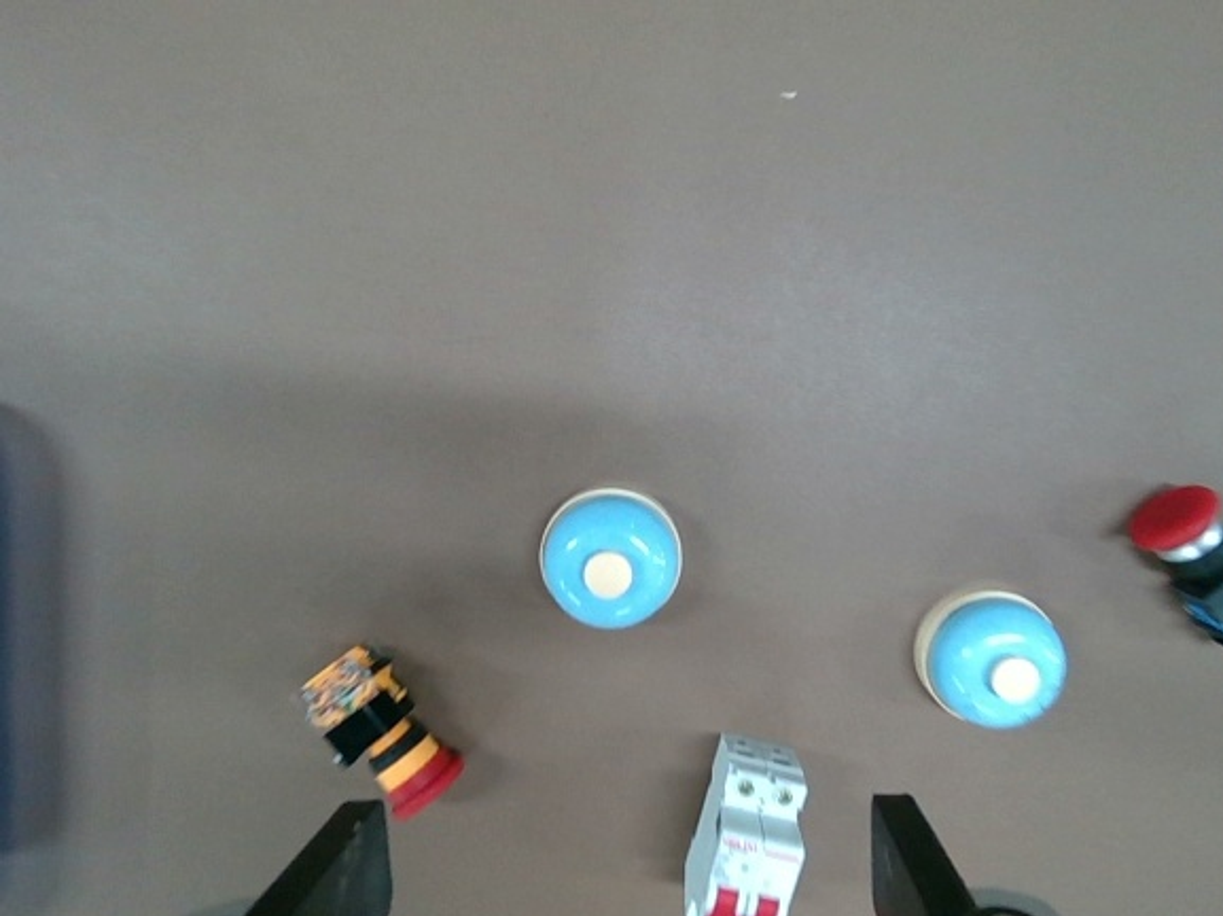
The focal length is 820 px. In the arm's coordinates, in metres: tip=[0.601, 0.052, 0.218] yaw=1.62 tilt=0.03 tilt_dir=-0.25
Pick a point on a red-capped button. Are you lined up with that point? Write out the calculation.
Red-capped button: at (1175, 518)
Going straight down, the gripper lands at: (657, 589)
Offset right in the image ~ 0.227 m
Offset up in the image ~ 0.026 m
Image right, in the arm's axes = (cos(yaw), sin(yaw)) = (cos(1.62), sin(1.62)) = (-0.049, 0.999)
Image up, in the arm's axes = (-sin(yaw), cos(yaw)) = (-0.999, -0.049)
Move = offset right * image right + offset up * image up = 0.227 * (-0.049, 0.999) + 0.026 * (-0.999, -0.049) = (-0.037, 0.225) m
Target = tip + move = (0.601, 0.052) + (-0.037, 0.225) = (0.564, 0.277) m
Distance to move = sqrt((-0.037)**2 + 0.225**2) = 0.228 m
Lined up (within 0.02 m)? 0.228 >= 0.02, so no
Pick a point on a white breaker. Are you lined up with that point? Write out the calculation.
White breaker: at (747, 857)
Going straight down, the gripper lands at: (657, 589)
Offset right in the image ~ 0.036 m
Offset up in the image ~ -0.107 m
Image right, in the arm's axes = (cos(yaw), sin(yaw)) = (cos(1.62), sin(1.62)) = (-0.049, 0.999)
Image up, in the arm's axes = (-sin(yaw), cos(yaw)) = (-0.999, -0.049)
Move = offset right * image right + offset up * image up = 0.036 * (-0.049, 0.999) + (-0.107) * (-0.999, -0.049) = (0.105, 0.041) m
Target = tip + move = (0.601, 0.052) + (0.105, 0.041) = (0.706, 0.093) m
Distance to move = sqrt(0.105**2 + 0.041**2) = 0.113 m
Lined up (within 0.02 m)? 0.113 >= 0.02, so no
